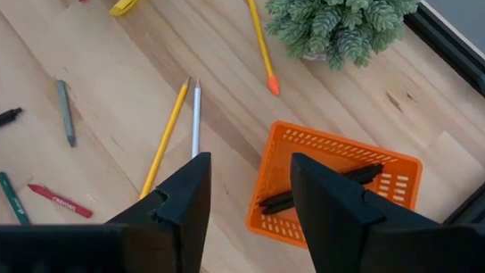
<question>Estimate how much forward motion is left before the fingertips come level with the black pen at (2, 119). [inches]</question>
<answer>9.5 in.</answer>
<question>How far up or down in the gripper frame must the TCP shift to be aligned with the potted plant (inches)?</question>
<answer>2.3 in up.</answer>
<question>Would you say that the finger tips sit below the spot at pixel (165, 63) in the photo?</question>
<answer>Yep.</answer>
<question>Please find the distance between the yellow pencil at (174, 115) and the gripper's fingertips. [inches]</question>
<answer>10.2 in.</answer>
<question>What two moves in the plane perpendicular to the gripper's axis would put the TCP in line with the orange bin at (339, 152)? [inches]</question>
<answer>4.6 in to the right / 3.9 in down.</answer>
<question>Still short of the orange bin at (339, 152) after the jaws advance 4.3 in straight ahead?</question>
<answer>Yep.</answer>
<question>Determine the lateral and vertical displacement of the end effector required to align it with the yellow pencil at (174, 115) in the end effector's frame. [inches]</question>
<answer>3.0 in to the left / 2.8 in down.</answer>
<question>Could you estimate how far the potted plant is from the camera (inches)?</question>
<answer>9.9 in.</answer>
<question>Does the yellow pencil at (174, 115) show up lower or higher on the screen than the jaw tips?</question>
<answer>Higher.</answer>
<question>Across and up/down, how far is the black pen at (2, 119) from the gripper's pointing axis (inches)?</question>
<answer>11.7 in to the left / 3.1 in down.</answer>
